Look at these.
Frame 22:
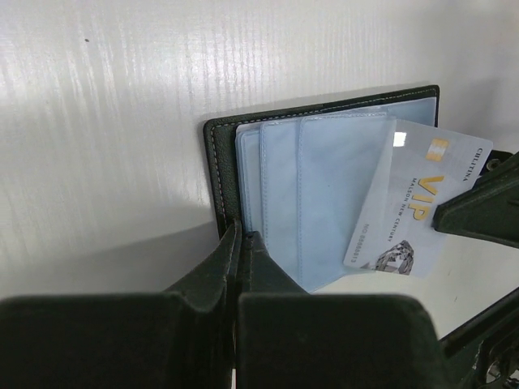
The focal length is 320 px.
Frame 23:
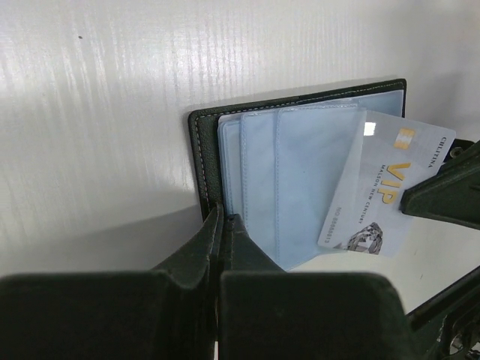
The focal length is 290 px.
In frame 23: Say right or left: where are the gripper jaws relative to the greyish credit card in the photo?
Left.
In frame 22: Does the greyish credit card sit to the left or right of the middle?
Right.
